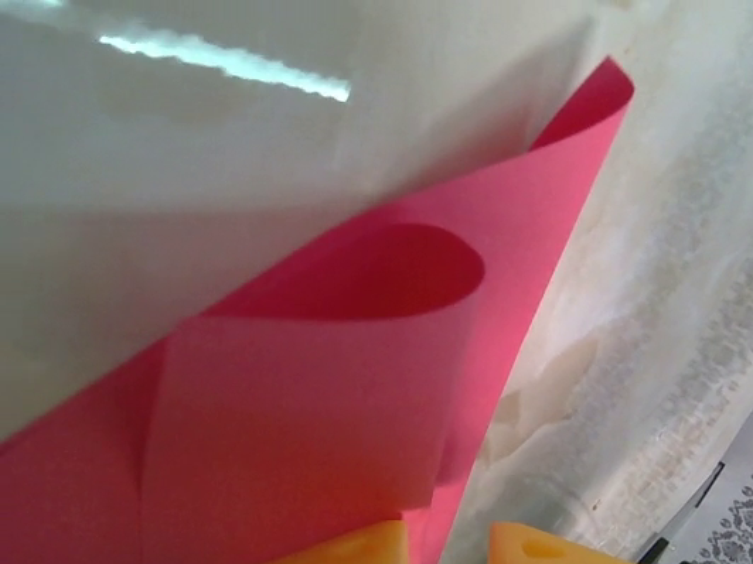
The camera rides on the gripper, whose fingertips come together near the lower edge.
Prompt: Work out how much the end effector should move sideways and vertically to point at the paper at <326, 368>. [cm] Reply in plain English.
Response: I'd say 1.3 cm to the left and 4.3 cm up.

